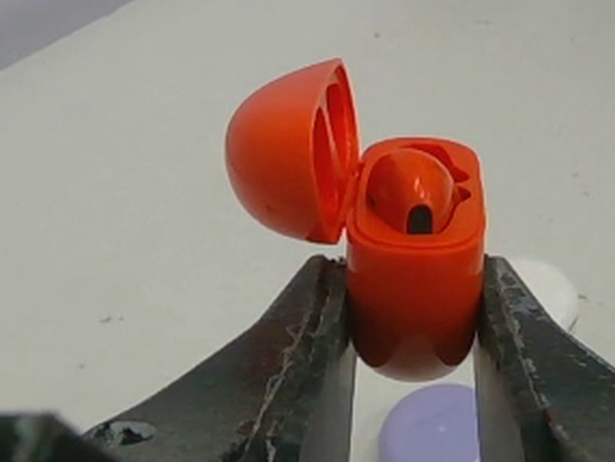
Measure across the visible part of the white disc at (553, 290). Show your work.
Actual size: about 3.4 cm
Opposite edges: (528, 259), (577, 319)
Size in the image = sqrt((577 - 528)^2 + (319 - 259)^2) = 77 px
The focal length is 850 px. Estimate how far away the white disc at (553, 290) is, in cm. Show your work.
Distance = focal length * actual size / size in the image = 850 * 3.4 / 77 = 37.5 cm
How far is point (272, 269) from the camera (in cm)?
41.3
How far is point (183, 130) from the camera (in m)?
0.52
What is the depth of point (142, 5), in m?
0.68
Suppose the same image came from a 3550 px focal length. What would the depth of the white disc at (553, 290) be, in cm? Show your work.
Distance = focal length * actual size / size in the image = 3550 * 3.4 / 77 = 156.8 cm
